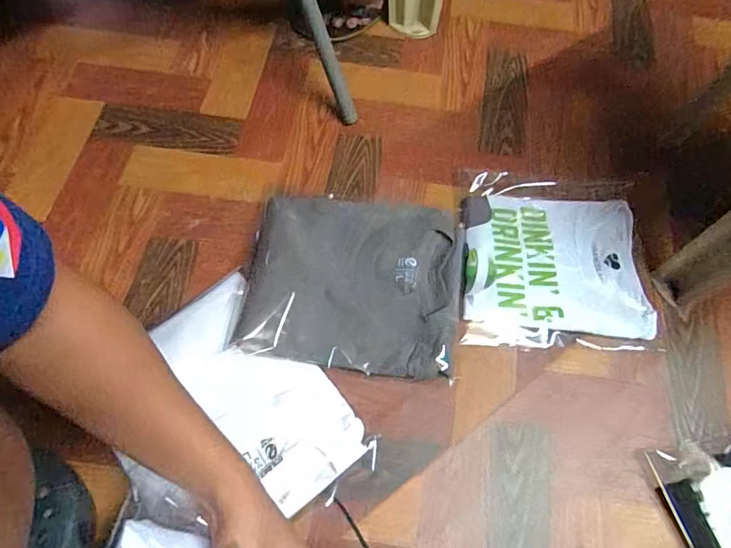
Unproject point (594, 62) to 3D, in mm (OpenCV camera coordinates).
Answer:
(376, -348, 801)

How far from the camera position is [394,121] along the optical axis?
73.5 centimetres

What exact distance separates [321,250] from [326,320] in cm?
9.8

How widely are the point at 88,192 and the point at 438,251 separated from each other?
47.9 centimetres

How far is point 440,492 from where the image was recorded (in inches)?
20.94

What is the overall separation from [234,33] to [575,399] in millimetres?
737

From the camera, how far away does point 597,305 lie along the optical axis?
0.61 meters

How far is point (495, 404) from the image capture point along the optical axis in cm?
56.9

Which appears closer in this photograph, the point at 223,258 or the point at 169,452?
the point at 169,452

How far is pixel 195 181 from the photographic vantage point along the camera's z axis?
0.68 metres

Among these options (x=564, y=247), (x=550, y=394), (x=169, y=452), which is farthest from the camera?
(x=564, y=247)

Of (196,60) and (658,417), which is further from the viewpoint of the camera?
(196,60)

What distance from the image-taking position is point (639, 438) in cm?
56.2

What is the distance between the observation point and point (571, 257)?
2.075 feet

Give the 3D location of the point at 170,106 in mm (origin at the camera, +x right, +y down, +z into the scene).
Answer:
(-291, -250, 726)

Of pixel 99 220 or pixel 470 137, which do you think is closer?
pixel 99 220

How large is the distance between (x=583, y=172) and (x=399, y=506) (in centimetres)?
51.5

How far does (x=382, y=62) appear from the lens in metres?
0.78

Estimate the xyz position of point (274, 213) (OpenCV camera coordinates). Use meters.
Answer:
(-0.122, -0.081, 0.654)

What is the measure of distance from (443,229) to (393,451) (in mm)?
282

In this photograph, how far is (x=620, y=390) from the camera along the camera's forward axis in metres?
0.58

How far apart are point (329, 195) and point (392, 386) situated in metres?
0.27

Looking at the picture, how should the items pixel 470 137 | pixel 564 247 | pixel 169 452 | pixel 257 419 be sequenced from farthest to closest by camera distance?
pixel 470 137
pixel 564 247
pixel 257 419
pixel 169 452
